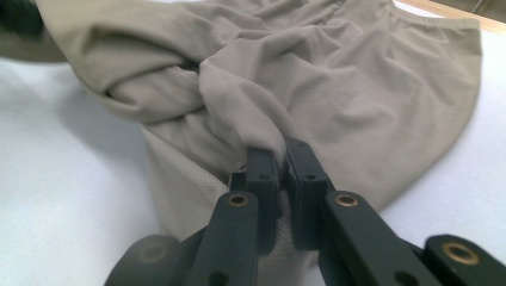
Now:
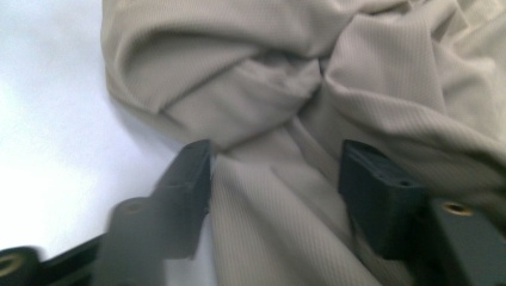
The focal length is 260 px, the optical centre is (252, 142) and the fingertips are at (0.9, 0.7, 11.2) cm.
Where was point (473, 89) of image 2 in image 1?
[323, 84]
